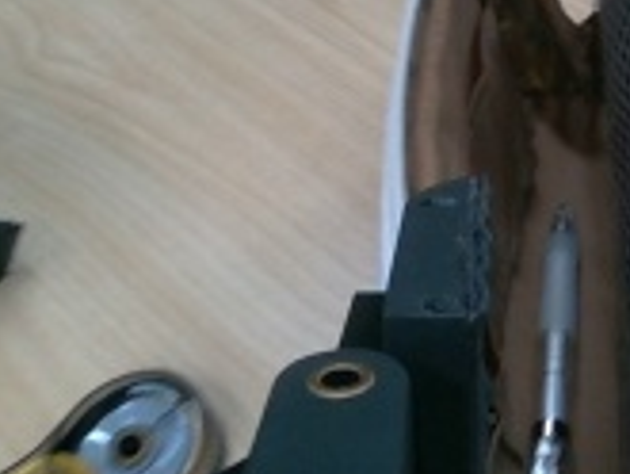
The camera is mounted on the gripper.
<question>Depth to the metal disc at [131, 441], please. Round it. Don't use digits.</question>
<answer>Ten inches.</answer>
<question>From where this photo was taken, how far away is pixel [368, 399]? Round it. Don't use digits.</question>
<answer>Three inches.</answer>
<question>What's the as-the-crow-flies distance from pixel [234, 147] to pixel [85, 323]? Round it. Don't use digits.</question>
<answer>Three inches.</answer>
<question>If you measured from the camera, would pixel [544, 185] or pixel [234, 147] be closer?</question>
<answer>Pixel [544, 185].</answer>
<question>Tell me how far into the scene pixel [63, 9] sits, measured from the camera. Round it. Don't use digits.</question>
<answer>Seventeen inches.</answer>
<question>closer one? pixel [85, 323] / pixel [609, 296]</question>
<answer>Pixel [609, 296].</answer>
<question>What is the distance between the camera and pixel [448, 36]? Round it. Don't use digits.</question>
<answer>Nine inches.</answer>
